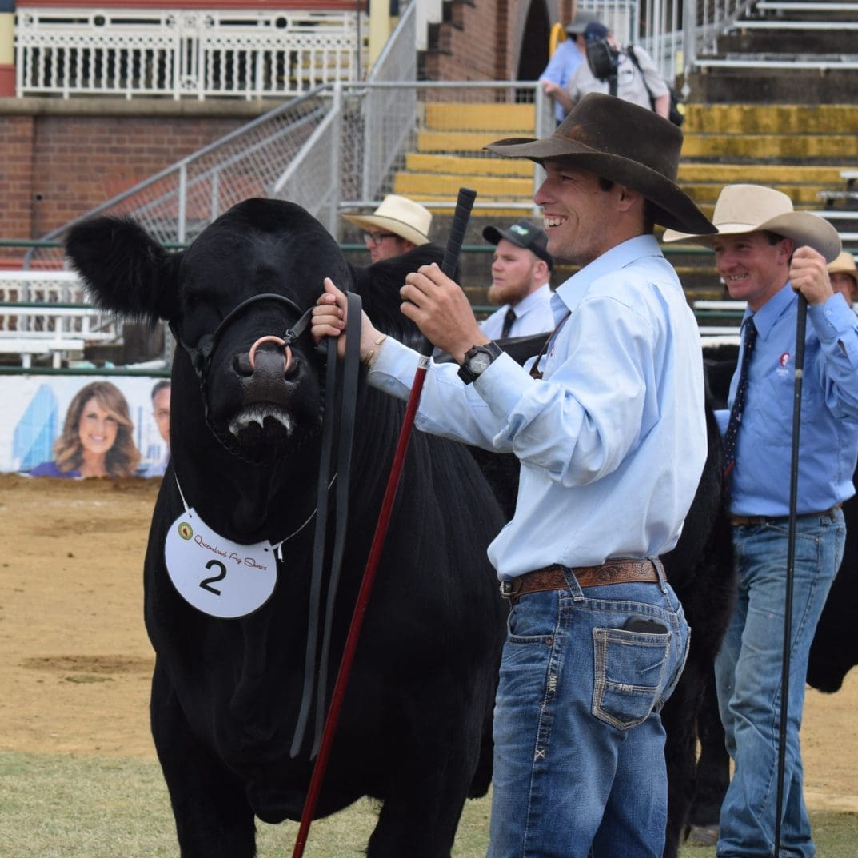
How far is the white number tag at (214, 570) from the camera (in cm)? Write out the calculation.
Opposite edges: (164, 542), (274, 591)
Actual span ≈ 26.5 cm
Span in the image = √((274 − 164)² + (591 − 542)²) = 120 px
Focal length ≈ 3790 px
Distance from the camera = focal length × actual span / span in the image = 3790 × 26.5 / 120 = 837.0 cm
